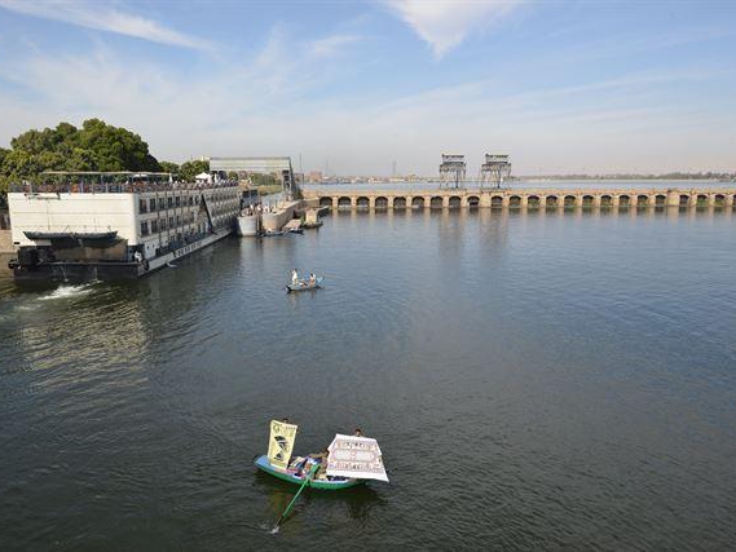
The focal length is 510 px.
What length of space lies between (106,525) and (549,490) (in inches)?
869

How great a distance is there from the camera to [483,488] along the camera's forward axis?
89.1 feet

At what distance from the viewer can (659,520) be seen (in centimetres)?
2508

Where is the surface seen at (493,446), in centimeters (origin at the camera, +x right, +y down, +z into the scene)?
(755, 1030, 3101)

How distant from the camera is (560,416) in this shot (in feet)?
114

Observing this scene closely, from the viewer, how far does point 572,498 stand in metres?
26.5

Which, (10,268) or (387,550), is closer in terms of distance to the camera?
(387,550)

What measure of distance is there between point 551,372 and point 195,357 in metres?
29.9

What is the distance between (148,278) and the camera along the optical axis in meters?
74.5

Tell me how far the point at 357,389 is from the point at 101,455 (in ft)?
56.4

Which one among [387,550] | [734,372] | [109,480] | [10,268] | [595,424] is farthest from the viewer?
[10,268]

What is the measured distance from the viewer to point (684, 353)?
4593cm

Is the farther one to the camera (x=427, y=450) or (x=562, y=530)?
(x=427, y=450)

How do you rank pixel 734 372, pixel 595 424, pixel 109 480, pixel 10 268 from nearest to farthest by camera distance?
1. pixel 109 480
2. pixel 595 424
3. pixel 734 372
4. pixel 10 268

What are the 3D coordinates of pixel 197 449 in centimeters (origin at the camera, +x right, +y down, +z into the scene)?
(-1010, 1025, 3003)

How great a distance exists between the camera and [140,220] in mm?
74353

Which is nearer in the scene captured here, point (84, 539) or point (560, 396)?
point (84, 539)

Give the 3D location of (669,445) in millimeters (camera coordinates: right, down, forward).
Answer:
(18226, 10268, 31387)

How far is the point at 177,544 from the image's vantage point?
22.7 m

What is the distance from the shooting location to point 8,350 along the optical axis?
147 ft

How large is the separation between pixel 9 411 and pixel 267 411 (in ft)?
57.1

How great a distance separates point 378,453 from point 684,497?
1591 cm

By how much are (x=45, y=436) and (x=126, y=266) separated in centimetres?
4454
